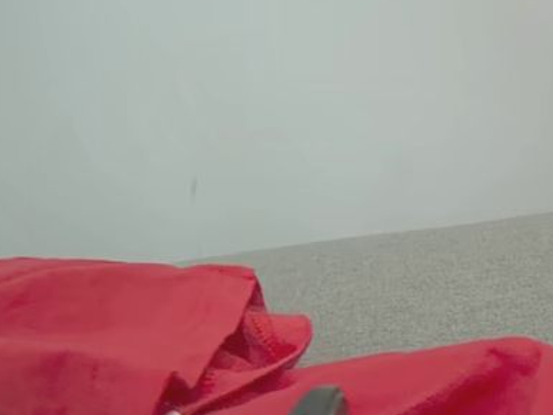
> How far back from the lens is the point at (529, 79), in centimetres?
59.0 cm
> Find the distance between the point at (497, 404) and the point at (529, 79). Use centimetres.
50.3 cm
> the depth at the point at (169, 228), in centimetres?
67.1 cm
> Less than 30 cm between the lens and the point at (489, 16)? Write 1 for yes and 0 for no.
0
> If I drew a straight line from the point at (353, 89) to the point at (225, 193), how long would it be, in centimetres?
14.4 cm
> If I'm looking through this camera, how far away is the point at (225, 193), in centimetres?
65.6 cm
